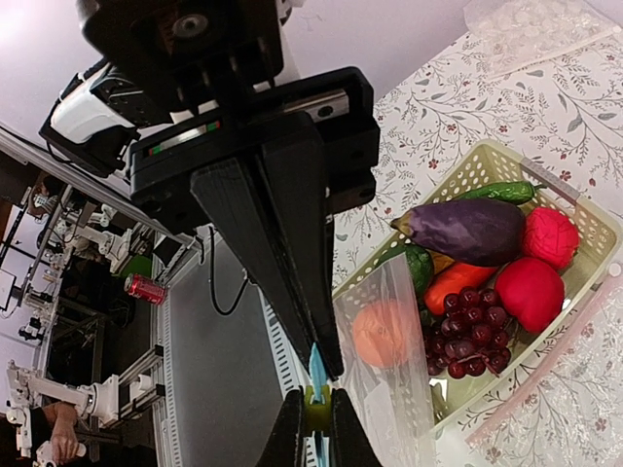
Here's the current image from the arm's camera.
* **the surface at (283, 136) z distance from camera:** 0.106 metres
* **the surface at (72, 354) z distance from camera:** 2.624 metres
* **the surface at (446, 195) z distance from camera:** 0.372 metres
